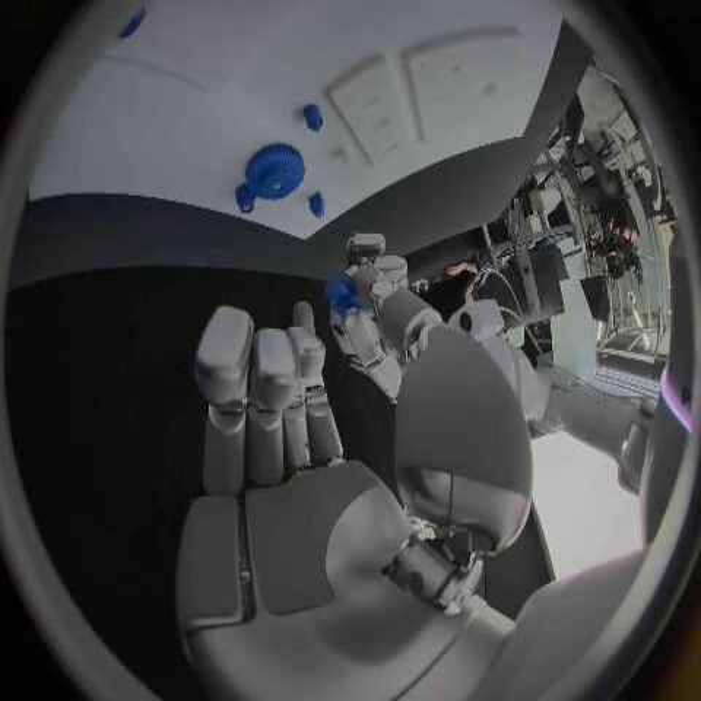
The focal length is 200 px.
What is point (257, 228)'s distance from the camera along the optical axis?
0.879 feet

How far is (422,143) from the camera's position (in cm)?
17.9

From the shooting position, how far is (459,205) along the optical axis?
372mm

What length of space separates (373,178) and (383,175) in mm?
15

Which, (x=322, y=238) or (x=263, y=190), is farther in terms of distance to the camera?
(x=322, y=238)

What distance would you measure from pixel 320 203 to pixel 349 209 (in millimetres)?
97

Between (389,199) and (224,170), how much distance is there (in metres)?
0.27

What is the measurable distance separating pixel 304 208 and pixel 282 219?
3.7 centimetres

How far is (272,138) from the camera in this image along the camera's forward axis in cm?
13.2

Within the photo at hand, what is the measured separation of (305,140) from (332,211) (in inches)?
5.60

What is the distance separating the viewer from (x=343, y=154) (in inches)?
7.09

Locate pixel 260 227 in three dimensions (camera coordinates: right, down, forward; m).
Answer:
(-0.130, -0.153, 0.266)

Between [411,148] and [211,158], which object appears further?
[411,148]

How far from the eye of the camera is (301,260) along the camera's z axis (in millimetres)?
460

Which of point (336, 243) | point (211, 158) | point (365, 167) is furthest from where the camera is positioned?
point (336, 243)

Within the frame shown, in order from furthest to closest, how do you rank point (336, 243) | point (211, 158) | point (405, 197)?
point (336, 243) > point (405, 197) > point (211, 158)

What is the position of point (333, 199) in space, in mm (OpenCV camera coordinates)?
(-17, -180, 260)

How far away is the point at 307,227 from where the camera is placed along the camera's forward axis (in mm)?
314

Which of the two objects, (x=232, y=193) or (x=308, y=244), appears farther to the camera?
(x=308, y=244)

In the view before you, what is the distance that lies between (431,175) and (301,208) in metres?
0.22

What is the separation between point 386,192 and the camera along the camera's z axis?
0.28 meters

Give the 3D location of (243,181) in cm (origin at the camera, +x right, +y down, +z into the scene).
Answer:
(-11.0, -14.5, 16.6)

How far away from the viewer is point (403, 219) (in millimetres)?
407
